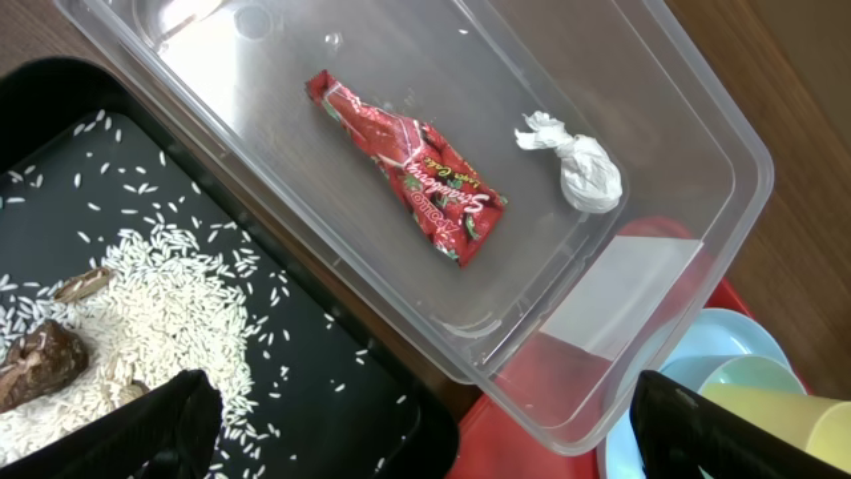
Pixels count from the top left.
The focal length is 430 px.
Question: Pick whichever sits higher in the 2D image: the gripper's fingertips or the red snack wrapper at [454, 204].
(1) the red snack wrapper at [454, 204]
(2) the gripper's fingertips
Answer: (1) the red snack wrapper at [454, 204]

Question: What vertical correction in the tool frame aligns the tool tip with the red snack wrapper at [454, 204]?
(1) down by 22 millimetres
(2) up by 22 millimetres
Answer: (1) down by 22 millimetres

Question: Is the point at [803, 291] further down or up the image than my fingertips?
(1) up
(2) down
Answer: (1) up

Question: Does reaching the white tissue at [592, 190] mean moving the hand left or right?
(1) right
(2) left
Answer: (1) right

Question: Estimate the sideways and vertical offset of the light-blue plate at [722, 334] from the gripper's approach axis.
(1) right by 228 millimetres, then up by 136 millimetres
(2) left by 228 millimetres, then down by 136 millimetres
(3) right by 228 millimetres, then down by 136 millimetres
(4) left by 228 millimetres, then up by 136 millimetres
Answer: (3) right by 228 millimetres, then down by 136 millimetres

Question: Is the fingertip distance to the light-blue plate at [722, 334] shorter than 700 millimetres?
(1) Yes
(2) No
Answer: (1) Yes

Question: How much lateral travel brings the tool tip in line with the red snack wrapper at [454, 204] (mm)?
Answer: Right by 18 millimetres.

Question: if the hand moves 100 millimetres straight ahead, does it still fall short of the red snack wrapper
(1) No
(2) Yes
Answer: (2) Yes

